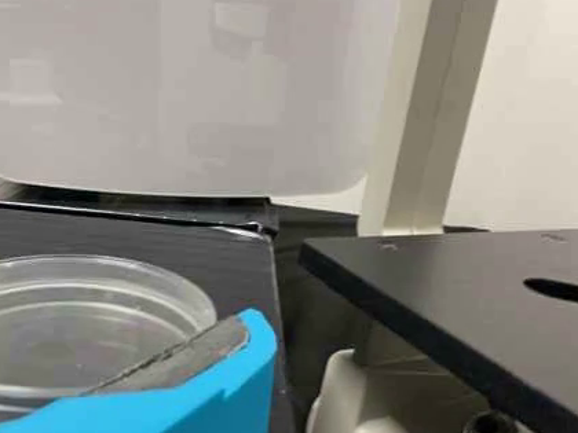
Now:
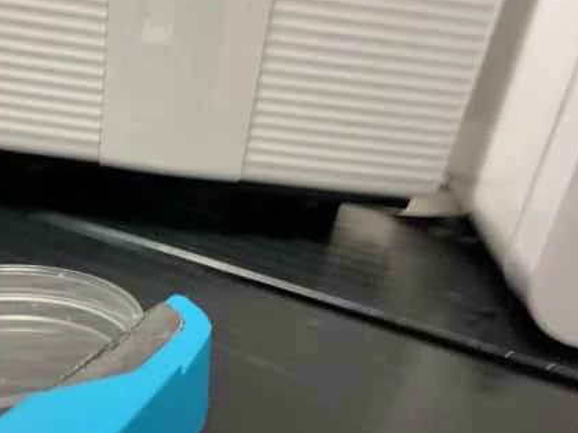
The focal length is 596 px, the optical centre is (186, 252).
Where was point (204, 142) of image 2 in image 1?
out of view
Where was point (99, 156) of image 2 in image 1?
out of view
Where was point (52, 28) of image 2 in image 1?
out of view
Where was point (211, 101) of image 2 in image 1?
out of view
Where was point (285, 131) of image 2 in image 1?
out of view
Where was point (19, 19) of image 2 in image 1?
out of view
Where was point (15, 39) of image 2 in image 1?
out of view
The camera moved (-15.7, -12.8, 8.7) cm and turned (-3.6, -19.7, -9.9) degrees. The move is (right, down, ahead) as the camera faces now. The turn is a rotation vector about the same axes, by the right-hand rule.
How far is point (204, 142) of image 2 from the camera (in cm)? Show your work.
In image 1: out of view, so can't triangulate
Depth ≈ 35.1 cm
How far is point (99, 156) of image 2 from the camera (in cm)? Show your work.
In image 1: out of view, so can't triangulate
Depth ≈ 35.9 cm
